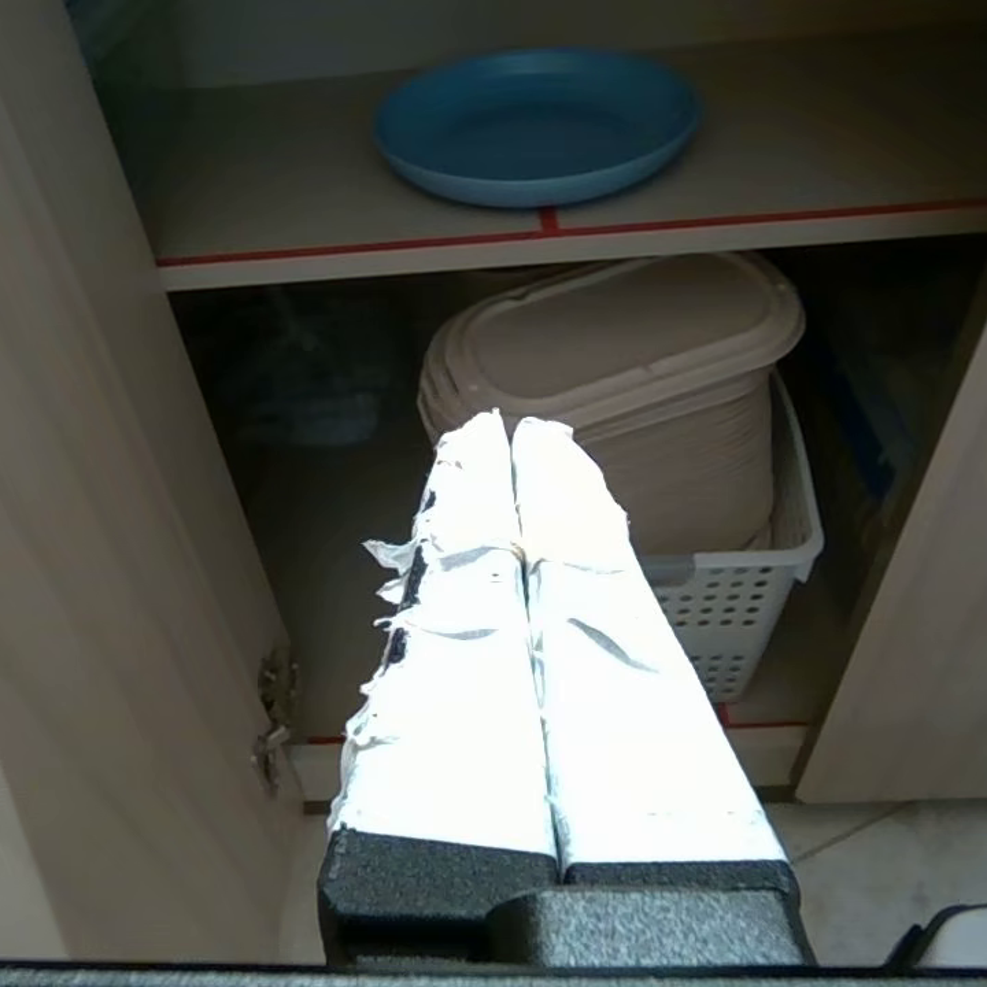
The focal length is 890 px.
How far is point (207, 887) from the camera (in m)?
0.54
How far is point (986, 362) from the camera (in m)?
0.40
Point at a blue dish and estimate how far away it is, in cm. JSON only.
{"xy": [533, 128], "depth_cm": 58.4}
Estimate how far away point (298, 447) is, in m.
1.01
